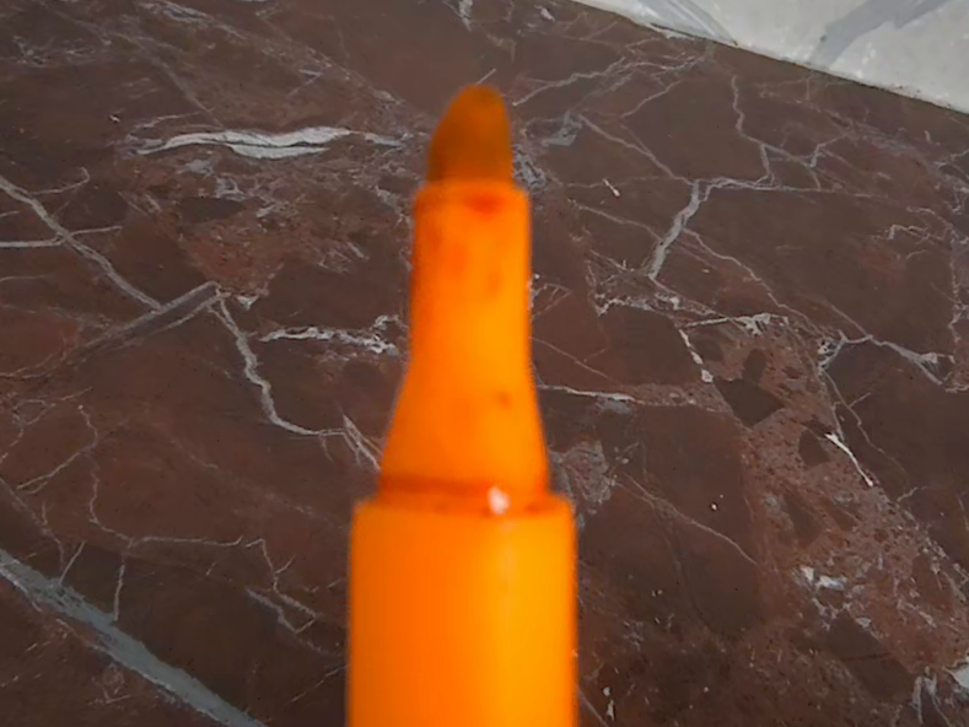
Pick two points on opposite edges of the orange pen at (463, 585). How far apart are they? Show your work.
Actual size: about 1.4 cm
Endpoints: (350, 585), (574, 585)
Apparent size = 574 - 350 = 224 px
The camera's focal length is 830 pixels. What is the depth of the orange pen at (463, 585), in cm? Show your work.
Distance = focal length * actual size / apparent size = 830 * 1.4 / 224 = 5.2 cm
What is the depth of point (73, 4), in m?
0.427
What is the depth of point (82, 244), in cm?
34.4
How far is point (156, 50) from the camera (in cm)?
42.0
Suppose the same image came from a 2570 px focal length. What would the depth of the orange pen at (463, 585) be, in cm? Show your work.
Distance = focal length * actual size / apparent size = 2570 * 1.4 / 224 = 16.1 cm
